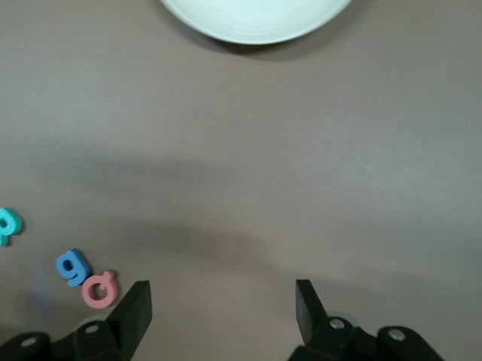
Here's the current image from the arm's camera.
Forward distance along the approach axis, fingertips to the cream plate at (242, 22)? Use cm.
=> 12.1 centimetres
Say the move that gets the fingers lined up with the cream plate. Use cm.
=> right 1.2 centimetres, then up 19.2 centimetres
